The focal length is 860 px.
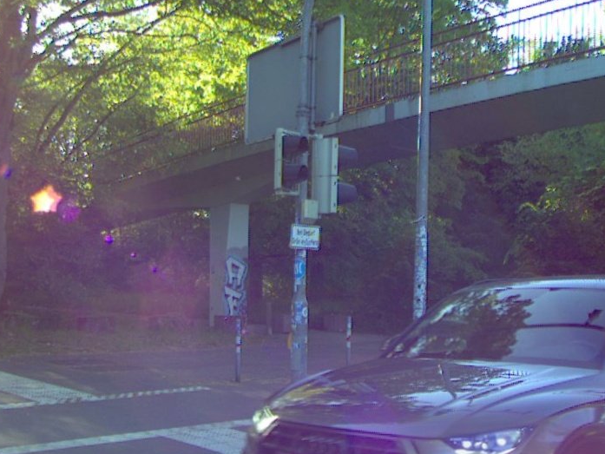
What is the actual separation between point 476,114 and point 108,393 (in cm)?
1179

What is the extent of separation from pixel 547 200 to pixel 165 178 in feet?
36.4

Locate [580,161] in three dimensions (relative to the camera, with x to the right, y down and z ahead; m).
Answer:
(7.85, -1.75, 26.04)

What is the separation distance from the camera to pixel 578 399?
14.1 ft

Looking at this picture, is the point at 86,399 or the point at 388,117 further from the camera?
the point at 388,117

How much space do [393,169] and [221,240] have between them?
322 inches

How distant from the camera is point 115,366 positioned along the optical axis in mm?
14246

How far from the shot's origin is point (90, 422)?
8993 millimetres

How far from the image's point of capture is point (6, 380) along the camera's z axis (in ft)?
38.9

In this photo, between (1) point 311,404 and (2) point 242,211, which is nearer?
(1) point 311,404

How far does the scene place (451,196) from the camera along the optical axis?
36.3 metres

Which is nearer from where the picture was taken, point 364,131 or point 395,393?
point 395,393

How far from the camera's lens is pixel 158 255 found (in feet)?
113

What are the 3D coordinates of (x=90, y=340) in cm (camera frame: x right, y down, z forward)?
(-450, 231, 1778)

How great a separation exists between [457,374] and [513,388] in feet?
1.33

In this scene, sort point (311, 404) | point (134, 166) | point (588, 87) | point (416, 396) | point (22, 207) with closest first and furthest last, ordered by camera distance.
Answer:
point (416, 396) → point (311, 404) → point (588, 87) → point (22, 207) → point (134, 166)

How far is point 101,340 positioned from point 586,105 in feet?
37.0

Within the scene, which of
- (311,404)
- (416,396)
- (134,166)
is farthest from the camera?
(134,166)

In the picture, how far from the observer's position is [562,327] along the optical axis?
7.29 metres

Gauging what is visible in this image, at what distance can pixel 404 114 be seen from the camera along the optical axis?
20.3 m

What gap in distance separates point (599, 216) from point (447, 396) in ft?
64.6

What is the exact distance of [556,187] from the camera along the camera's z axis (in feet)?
84.7

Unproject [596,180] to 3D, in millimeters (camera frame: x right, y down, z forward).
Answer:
(7664, -1112, 24015)
